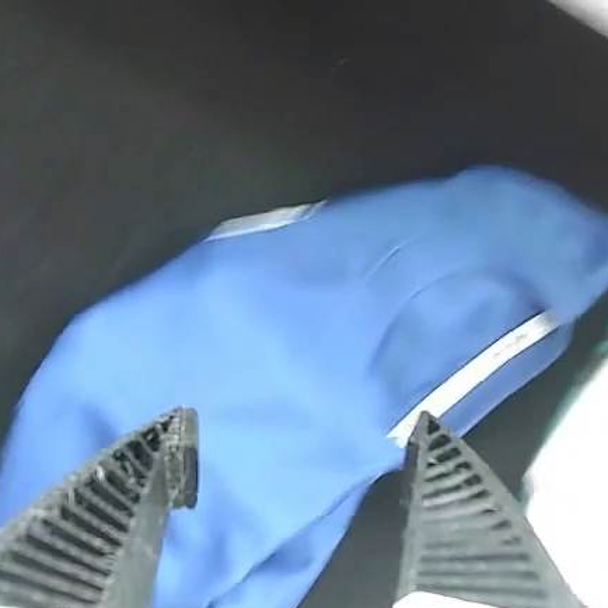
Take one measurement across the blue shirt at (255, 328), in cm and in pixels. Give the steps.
Real size: about 13.9 cm
Edge pixels: (182, 253), (391, 469)
Size in the image = sqrt((391 - 182)^2 + (469 - 253)^2) = 301 px
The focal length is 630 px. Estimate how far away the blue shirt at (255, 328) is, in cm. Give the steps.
Distance from the camera = focal length * real size / size in the image = 630 * 13.9 / 301 = 29.1 cm
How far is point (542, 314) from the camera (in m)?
0.308
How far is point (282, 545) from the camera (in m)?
0.278
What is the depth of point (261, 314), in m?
0.297
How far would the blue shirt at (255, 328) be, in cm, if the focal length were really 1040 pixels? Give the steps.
Distance from the camera = focal length * real size / size in the image = 1040 * 13.9 / 301 = 48.0 cm
